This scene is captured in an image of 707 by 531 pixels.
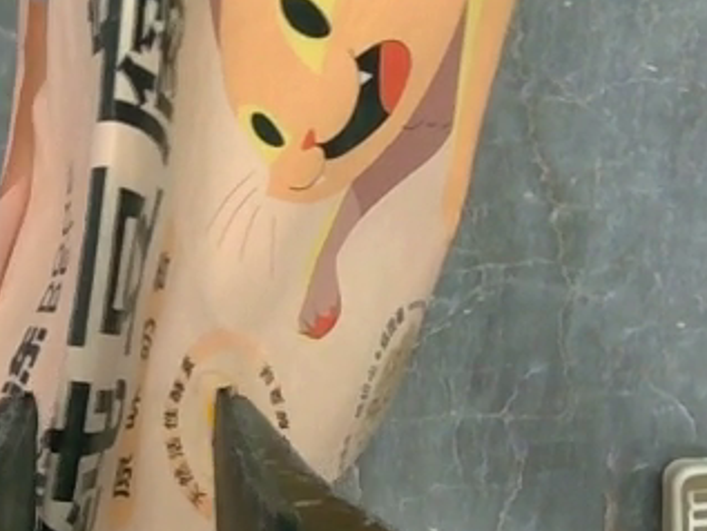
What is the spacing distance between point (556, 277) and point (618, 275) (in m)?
0.017

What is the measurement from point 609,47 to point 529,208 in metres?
0.050

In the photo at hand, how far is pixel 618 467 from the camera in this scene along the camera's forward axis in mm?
306

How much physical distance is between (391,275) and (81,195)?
0.103 m

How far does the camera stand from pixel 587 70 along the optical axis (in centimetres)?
29.7

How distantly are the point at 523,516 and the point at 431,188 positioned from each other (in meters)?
0.129

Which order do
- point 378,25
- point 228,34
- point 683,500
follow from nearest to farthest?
point 228,34 < point 378,25 < point 683,500

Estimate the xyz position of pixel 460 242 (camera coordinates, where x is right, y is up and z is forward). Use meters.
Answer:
(0.031, 0.007, 0.306)

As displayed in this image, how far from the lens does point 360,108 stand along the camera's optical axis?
204 mm

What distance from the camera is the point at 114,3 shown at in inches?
5.35

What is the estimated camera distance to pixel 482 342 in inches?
12.15

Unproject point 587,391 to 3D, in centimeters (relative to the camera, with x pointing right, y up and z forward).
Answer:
(6.7, -3.8, 30.5)

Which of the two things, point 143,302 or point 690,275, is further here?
point 690,275

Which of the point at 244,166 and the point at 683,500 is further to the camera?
the point at 683,500

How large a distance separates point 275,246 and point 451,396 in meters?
0.135

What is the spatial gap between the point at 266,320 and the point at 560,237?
0.136m

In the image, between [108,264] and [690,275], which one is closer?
[108,264]

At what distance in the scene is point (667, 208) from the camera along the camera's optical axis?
0.297m

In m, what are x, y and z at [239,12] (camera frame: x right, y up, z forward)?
(-0.021, 0.047, 0.180)

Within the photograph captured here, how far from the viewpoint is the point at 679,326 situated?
30.0cm

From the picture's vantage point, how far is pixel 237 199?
18.3 cm

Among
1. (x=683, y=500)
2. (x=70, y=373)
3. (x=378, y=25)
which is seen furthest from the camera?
(x=683, y=500)

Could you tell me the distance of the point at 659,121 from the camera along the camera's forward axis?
295 mm
